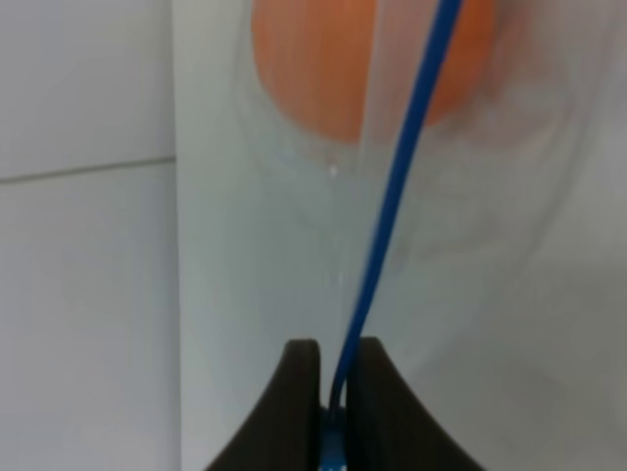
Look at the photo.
Estimate how far from the lens pixel (25, 394) is. Answer in m.
~0.519 m
What is the distance between the camera and pixel (118, 338) in m?
~0.516 m
Tell me how far into the scene pixel (578, 220) sits, measured from the camera. Answer in m.
~0.176 m
Estimate the camera's range to pixel (210, 183). Answer in m.
~0.341 m
What's the spatial distance between pixel (578, 220) and pixel (257, 349) in m?
~0.214 m
Depth of pixel (257, 349) from the viewer in m?
~0.345 m
What is the Euclidean distance between pixel (193, 172) and pixel (118, 338) in m?
~0.227 m
Is pixel (193, 172) less than 0.22 m away from where the picture was taken?
no
